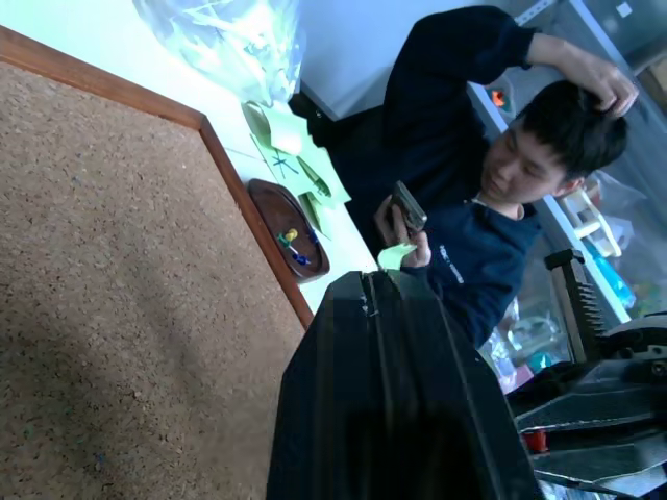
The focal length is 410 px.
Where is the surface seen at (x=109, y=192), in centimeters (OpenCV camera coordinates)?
(-9.8, -2.7, 17.7)

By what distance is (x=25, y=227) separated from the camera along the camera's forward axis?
0.440 feet

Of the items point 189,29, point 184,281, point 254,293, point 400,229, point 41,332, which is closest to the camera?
point 41,332

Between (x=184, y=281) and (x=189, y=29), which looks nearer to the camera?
(x=184, y=281)

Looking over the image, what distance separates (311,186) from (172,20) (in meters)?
0.22

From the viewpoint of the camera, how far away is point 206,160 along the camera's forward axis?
274 millimetres

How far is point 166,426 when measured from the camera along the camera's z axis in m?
0.14

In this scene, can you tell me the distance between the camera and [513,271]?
0.83 meters

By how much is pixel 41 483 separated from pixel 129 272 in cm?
8.0

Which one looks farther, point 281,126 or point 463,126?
point 463,126

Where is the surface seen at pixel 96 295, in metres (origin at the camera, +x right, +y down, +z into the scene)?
(-0.084, 0.014, 0.144)

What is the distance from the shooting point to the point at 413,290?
0.08 metres

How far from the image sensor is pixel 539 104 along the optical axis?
2.158ft

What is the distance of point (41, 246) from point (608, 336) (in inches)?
8.11

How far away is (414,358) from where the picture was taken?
2.47 inches

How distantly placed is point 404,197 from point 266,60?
43.9cm

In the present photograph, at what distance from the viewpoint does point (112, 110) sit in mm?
209
